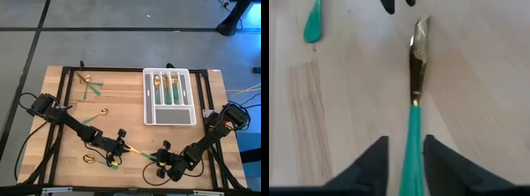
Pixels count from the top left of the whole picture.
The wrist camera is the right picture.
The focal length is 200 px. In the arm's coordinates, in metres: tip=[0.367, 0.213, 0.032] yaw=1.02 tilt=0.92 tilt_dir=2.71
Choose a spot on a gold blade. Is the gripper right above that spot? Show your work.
Gold blade: pixel (418, 62)
Spot straight below the gripper: (412, 161)
Offset right in the image ~ 0.011 m
Offset up in the image ~ 0.088 m
Image right, in the arm's axes = (cos(yaw), sin(yaw)) = (cos(1.02), sin(1.02)) = (0.523, 0.852)
Image up, in the arm's axes = (-sin(yaw), cos(yaw)) = (-0.852, 0.523)
Move = offset right * image right + offset up * image up = 0.011 * (0.523, 0.852) + 0.088 * (-0.852, 0.523) = (-0.069, 0.055) m
New position = tip + move = (0.367, 0.213) + (-0.069, 0.055) = (0.298, 0.268) m
Distance to move = sqrt((-0.069)**2 + 0.055**2) = 0.088 m
Lined up (within 0.02 m)? 0.088 >= 0.02, so no
